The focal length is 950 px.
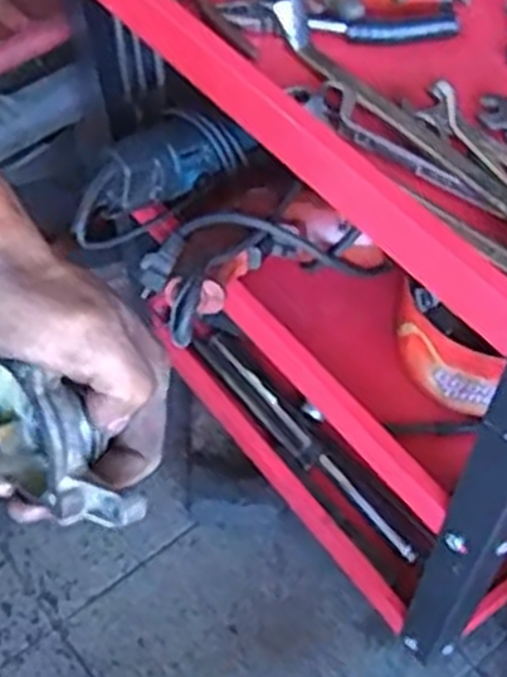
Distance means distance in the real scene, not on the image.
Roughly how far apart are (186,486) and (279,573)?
136mm

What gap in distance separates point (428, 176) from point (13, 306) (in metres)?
0.286

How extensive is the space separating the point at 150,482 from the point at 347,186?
0.539 m

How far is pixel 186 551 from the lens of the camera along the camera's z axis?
982mm

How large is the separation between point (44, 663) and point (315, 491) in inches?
12.30

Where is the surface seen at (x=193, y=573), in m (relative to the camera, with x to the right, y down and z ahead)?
(-0.062, 0.242, 0.968)

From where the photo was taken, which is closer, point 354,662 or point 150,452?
point 150,452

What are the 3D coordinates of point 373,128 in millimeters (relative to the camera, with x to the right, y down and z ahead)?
(73, -126, 581)

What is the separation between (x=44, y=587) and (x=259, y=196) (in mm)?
461

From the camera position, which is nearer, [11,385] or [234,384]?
[11,385]

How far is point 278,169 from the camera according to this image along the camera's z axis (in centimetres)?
82.0

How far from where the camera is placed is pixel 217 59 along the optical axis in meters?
0.587

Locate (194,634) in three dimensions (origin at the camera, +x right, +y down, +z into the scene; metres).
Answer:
(-0.059, 0.295, 0.930)

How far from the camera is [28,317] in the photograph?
0.364 metres

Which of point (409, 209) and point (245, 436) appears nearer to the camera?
point (409, 209)

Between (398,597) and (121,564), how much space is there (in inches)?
11.53

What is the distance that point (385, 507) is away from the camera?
91.2 cm

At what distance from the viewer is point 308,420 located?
3.163 ft

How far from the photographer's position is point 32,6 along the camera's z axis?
83.2 centimetres

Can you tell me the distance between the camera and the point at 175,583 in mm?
963

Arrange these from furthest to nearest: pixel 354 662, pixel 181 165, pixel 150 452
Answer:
1. pixel 354 662
2. pixel 181 165
3. pixel 150 452

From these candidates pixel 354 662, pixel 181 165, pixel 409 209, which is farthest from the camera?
pixel 354 662

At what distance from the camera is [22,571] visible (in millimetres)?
964
